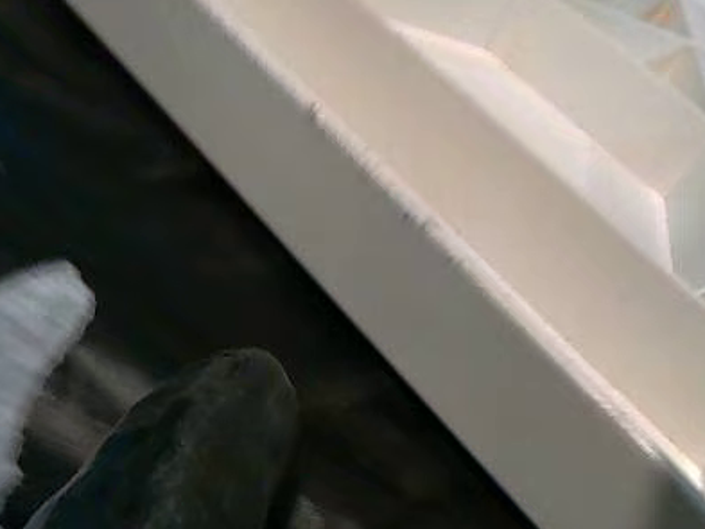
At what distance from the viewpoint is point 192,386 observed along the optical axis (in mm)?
86

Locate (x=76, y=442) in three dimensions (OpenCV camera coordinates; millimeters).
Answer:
(-38, 24, 105)

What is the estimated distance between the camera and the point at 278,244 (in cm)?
15.7

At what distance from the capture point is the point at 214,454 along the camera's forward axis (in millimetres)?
78

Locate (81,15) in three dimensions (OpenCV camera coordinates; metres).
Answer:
(-0.063, -0.059, 0.180)

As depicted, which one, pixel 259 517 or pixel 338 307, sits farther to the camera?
pixel 338 307

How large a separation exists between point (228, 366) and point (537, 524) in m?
0.063

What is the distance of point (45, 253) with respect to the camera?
0.130 meters

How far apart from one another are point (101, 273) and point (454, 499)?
0.074 m

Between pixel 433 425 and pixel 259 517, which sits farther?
pixel 433 425

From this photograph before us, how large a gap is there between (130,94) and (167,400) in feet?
0.364

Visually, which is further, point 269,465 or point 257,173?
point 257,173

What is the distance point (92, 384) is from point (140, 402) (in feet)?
0.117

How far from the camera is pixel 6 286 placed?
0.402 ft

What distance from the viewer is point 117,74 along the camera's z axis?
176 mm

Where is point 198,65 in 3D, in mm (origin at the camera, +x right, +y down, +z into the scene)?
(-32, -42, 156)

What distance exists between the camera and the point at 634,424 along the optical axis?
0.348ft

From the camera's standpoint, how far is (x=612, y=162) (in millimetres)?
219

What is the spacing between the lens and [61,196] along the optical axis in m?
0.142

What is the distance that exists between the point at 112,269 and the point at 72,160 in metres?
0.030
